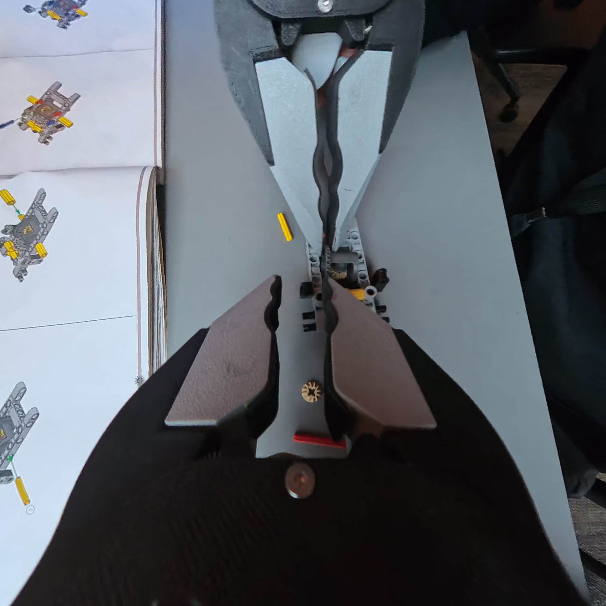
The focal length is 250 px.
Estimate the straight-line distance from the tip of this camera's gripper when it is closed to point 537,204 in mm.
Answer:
222

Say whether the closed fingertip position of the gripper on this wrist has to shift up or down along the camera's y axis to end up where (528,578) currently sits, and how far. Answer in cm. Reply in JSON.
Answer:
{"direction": "down", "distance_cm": 5.8}

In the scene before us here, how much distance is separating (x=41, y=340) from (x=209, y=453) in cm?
18.0

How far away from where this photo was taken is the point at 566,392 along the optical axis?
22.3 centimetres

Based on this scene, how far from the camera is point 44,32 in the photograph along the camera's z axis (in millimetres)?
231

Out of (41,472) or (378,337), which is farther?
(41,472)

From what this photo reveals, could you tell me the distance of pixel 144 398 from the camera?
0.228 feet

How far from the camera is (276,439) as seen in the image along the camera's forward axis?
16.1 centimetres

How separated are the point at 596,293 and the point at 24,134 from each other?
1.509 ft

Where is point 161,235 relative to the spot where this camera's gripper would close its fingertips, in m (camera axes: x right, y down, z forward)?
(-0.103, -0.034, 0.034)

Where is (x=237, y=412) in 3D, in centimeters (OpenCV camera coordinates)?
(-1.7, 2.8, 6.6)

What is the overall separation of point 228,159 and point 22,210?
0.494 ft

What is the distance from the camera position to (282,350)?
17.4 centimetres

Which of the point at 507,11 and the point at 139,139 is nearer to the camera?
the point at 139,139

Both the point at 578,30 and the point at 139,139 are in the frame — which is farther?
the point at 578,30

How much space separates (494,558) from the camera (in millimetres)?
41

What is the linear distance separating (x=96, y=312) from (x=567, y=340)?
355 mm

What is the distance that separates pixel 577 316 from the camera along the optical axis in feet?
0.655

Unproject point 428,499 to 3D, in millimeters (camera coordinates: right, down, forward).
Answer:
(23, 37, 47)

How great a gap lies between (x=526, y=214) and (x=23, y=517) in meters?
0.404

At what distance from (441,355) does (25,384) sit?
0.271 meters

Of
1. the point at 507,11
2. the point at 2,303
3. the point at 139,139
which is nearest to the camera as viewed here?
the point at 2,303

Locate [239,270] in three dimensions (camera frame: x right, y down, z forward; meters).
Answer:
(-0.047, -0.024, 0.187)

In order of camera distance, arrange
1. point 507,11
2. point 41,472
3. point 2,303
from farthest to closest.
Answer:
1. point 507,11
2. point 2,303
3. point 41,472

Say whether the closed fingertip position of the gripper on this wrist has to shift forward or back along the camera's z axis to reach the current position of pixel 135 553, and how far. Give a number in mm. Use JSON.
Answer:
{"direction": "back", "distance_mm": 111}

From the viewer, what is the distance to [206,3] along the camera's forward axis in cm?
25.2

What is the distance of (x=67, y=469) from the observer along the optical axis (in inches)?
5.87
